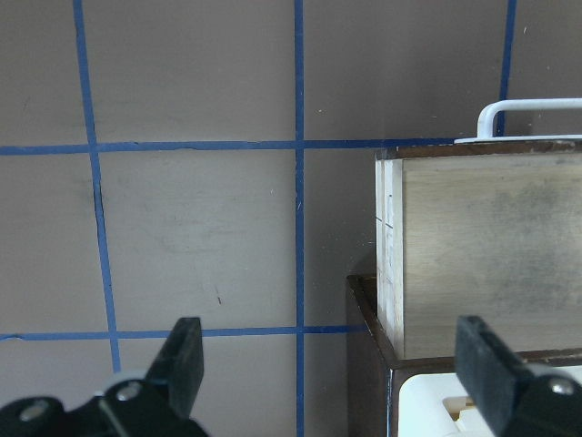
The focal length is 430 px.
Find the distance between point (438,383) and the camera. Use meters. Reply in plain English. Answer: Depth: 0.316m.
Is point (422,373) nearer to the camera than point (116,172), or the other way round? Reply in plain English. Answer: The nearer one is point (422,373).
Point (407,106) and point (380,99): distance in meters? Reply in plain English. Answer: About 0.033m apart.
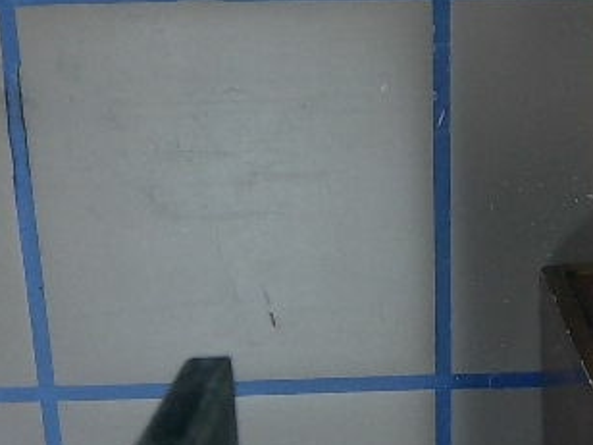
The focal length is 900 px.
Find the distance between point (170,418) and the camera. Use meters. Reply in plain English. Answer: Depth: 0.129m.
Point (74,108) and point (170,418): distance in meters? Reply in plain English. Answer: About 0.421m apart.
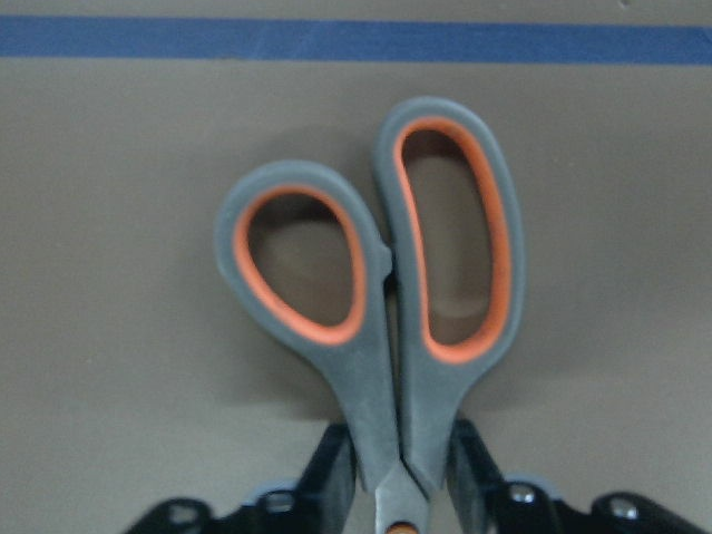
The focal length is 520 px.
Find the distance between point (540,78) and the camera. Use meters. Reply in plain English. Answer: Depth: 0.138m.
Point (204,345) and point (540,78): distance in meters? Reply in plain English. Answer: About 0.117m apart.
